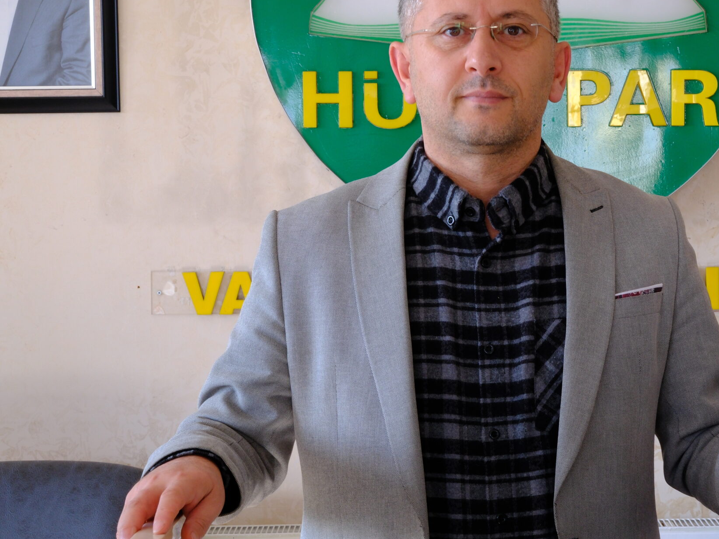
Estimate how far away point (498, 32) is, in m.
2.078
